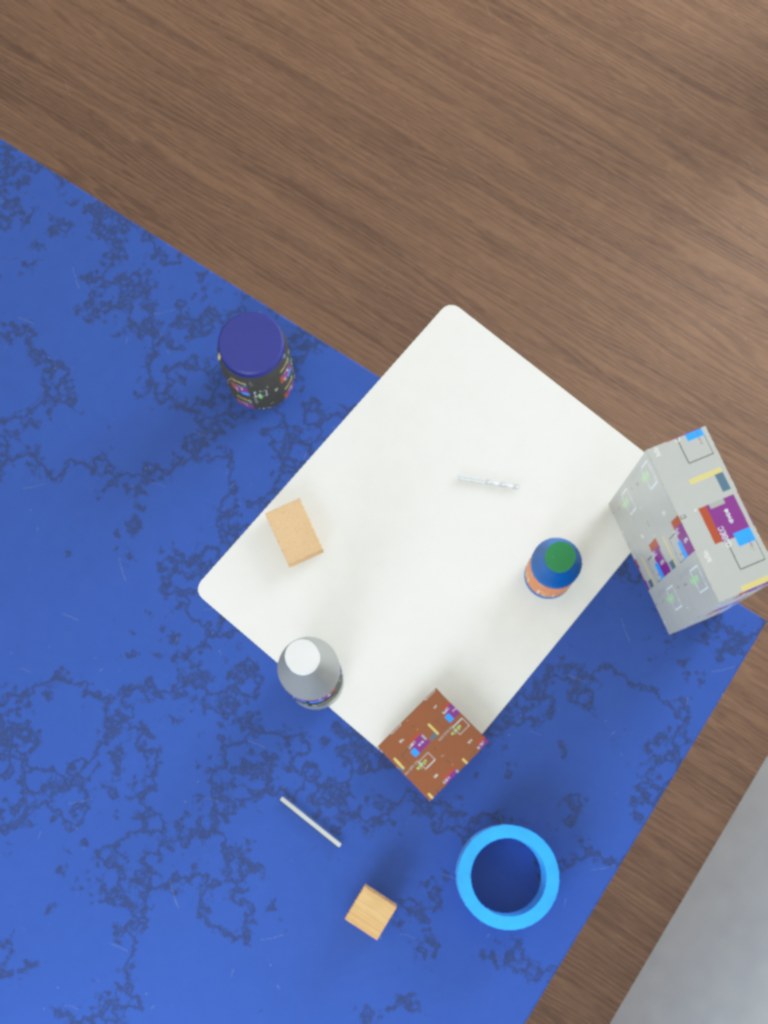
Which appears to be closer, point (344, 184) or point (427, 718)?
point (427, 718)

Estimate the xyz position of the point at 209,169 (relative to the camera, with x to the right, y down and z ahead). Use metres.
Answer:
(-0.300, -0.589, 2.237)

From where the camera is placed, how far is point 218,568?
142.1 centimetres

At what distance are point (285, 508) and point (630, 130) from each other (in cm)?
118.8

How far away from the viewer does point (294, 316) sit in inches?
85.67

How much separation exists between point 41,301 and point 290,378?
1.020 ft

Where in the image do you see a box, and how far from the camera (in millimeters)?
(689, 531), 1203 millimeters

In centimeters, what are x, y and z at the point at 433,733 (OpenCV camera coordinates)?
(5.1, 23.0, 135.3)

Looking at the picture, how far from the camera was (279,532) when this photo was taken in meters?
1.408

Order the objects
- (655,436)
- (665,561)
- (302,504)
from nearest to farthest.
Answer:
(665,561), (302,504), (655,436)

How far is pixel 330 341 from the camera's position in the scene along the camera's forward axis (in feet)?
7.105

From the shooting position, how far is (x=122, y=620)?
1.409 metres

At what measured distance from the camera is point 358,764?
1.373 m

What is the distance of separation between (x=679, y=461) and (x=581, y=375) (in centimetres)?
95.0

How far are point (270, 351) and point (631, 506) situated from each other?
40.7cm

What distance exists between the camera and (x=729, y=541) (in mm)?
1200

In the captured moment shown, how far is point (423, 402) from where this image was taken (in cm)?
146.2

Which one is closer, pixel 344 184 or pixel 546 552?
pixel 546 552
